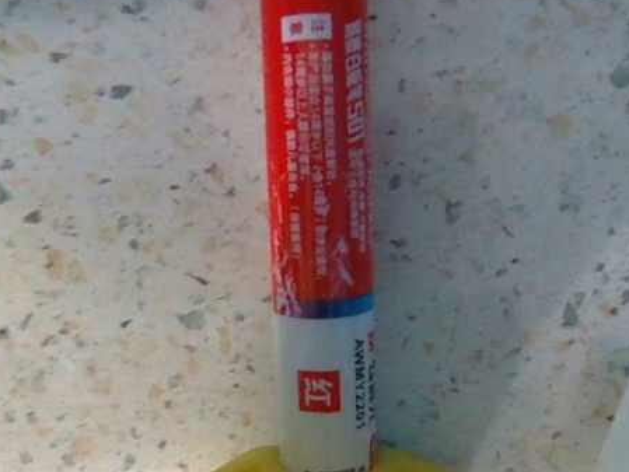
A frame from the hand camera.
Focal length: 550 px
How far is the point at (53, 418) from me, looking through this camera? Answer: About 9.8 cm.
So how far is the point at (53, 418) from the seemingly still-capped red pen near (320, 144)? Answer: About 7.1 cm, straight-line.
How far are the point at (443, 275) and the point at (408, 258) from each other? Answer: They're about 0.6 cm apart.
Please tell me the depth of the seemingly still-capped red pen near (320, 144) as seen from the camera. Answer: Roughly 7.2 cm.
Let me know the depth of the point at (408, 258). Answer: Maybe 8.8 cm.
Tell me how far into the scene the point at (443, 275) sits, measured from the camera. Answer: 8.8 cm, roughly.
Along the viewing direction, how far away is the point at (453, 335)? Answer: 8.9 cm, roughly.
